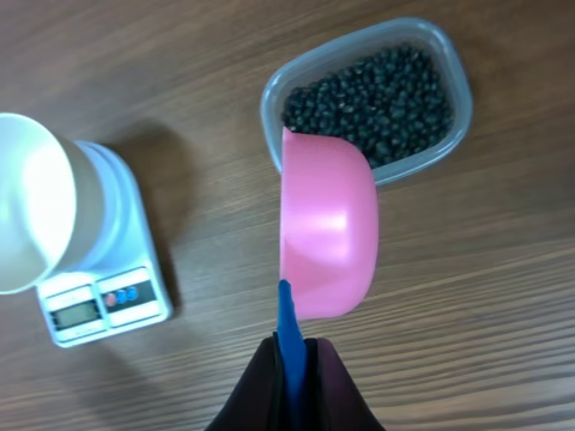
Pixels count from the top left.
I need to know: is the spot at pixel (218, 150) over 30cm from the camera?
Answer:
yep
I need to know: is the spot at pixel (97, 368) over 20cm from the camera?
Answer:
yep
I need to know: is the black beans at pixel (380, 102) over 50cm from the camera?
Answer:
nope
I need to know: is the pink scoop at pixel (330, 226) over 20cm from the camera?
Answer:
nope
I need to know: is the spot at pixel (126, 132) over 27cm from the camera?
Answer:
yep
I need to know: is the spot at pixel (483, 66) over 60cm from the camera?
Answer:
nope
